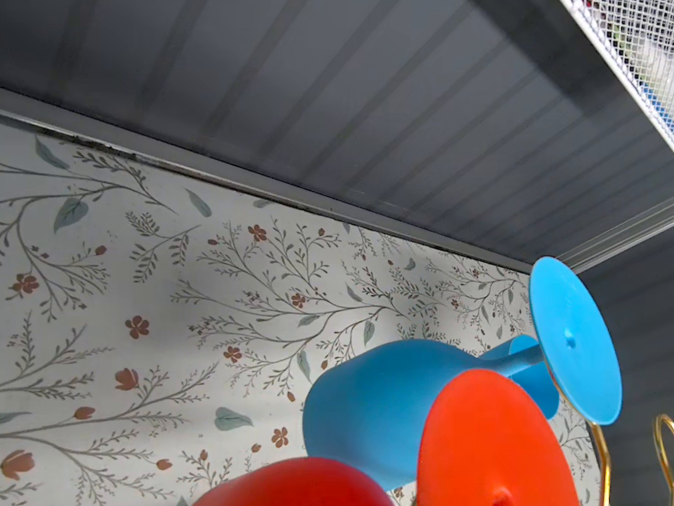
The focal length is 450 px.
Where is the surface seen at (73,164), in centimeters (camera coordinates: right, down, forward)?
(-20.0, -6.2, 43.3)

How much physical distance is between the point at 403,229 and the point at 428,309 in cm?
11.6

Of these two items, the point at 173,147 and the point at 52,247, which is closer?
the point at 52,247

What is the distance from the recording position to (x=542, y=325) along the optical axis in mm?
170

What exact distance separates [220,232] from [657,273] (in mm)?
741

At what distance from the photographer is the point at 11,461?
1.069 ft

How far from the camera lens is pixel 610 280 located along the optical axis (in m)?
0.80

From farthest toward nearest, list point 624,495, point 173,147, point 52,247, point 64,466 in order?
point 624,495, point 173,147, point 52,247, point 64,466

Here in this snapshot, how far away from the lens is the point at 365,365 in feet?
0.84

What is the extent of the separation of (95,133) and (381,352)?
0.34m

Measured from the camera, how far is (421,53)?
0.43 metres

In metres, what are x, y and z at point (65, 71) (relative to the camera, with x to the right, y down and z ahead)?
(-0.206, -0.132, 0.444)

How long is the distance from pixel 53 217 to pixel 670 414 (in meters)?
0.87

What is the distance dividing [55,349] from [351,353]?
0.25 meters

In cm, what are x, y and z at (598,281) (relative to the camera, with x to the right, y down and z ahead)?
(53.1, 5.2, 81.8)

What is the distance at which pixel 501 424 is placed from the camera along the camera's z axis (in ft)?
0.41

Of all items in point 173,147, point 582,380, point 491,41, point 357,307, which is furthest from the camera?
point 357,307

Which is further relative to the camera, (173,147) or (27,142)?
(173,147)

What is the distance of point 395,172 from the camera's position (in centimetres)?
58.6

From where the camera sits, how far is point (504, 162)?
582 millimetres

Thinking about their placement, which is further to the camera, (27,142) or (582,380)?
(27,142)

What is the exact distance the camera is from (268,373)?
17.28 inches

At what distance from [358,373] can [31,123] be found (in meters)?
0.34
